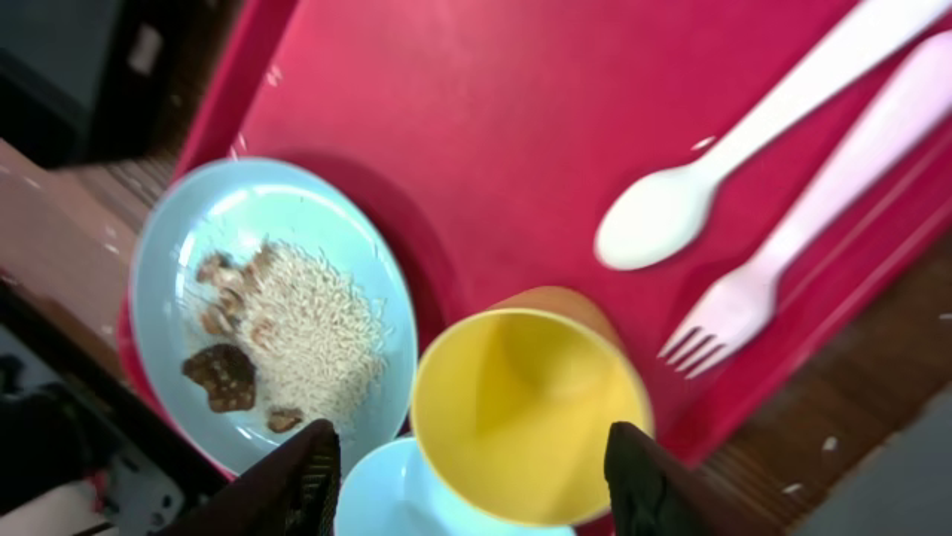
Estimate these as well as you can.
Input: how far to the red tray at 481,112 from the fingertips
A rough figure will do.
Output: 173 mm
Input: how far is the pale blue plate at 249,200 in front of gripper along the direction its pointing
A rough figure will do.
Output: 186 mm
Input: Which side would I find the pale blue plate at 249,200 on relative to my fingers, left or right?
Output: Left
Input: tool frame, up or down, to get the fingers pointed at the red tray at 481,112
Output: Up
